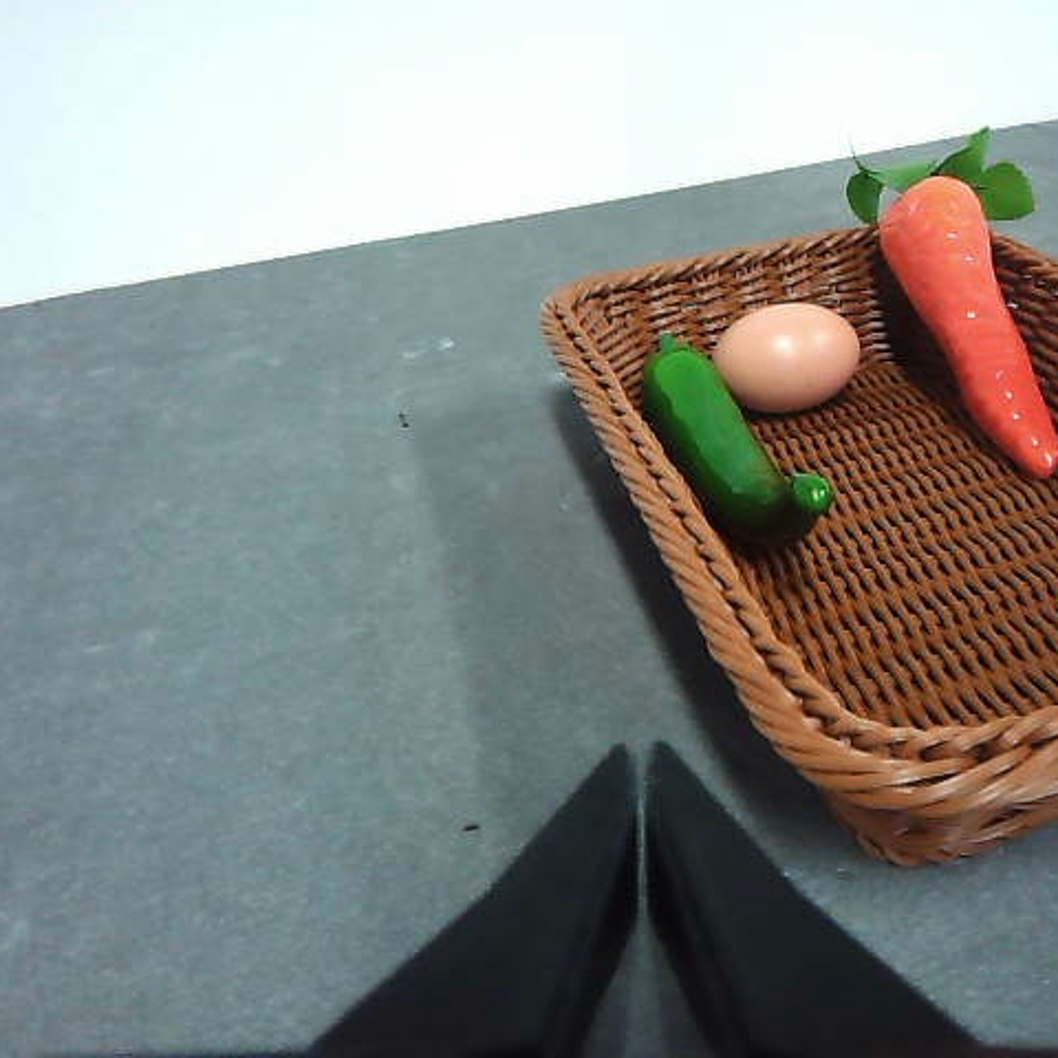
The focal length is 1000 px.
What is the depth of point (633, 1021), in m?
0.220
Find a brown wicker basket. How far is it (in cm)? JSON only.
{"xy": [1023, 664], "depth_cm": 28.4}
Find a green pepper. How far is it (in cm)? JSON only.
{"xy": [726, 439], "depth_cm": 35.0}
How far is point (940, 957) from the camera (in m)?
0.226
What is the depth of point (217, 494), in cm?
42.8
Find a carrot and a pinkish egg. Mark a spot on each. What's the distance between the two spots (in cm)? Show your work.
Carrot: pixel (977, 307), depth ≈ 37.8 cm
Pinkish egg: pixel (785, 358), depth ≈ 39.0 cm
Offset across the image ≈ 7.2 cm
Depth offset = 39.0 - 37.8 = 1.2 cm
Distance = sqrt(offset across the image^2 + depth offset^2) = sqrt(7.2^2 + 1.2^2) = 7.3 cm
